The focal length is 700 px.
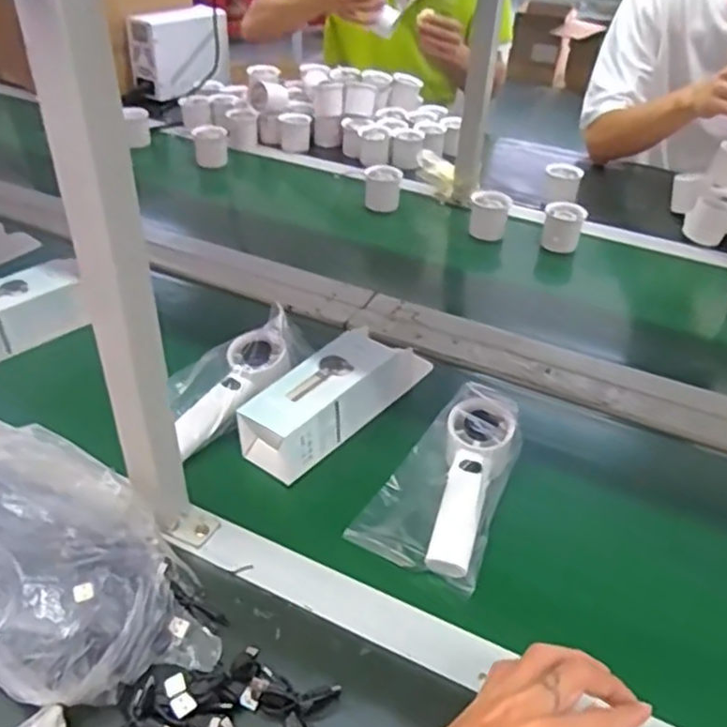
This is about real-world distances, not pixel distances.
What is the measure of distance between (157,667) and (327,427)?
254mm

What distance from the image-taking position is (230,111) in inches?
52.22

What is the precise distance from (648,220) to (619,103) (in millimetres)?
223

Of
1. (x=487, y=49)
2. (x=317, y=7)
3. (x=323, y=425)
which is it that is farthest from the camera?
(x=317, y=7)

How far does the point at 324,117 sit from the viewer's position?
131.2cm

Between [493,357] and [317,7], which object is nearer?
[493,357]

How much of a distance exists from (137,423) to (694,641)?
58.4 centimetres

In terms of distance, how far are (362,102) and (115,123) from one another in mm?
1013

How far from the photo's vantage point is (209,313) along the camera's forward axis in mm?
884

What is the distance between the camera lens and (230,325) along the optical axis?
883mm

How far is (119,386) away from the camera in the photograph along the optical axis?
48.8cm

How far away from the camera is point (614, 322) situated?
4.095 feet

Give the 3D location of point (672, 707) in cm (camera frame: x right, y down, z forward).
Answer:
(31.0, 34.6, 69.1)

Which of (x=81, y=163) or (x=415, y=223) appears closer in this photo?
(x=81, y=163)

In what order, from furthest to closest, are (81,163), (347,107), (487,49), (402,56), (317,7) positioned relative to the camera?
(402,56) → (317,7) → (347,107) → (487,49) → (81,163)

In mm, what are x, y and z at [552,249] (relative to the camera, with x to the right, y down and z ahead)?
(279, -168, 1024)

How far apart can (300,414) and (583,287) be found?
2.539 ft

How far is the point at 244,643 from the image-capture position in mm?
489

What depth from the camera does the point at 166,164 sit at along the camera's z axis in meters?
1.400

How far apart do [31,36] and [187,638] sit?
0.378 m

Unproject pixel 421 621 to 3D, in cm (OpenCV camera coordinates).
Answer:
(4.5, 20.1, 54.2)

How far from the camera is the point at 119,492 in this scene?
1.749ft

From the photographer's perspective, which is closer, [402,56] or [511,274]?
[511,274]
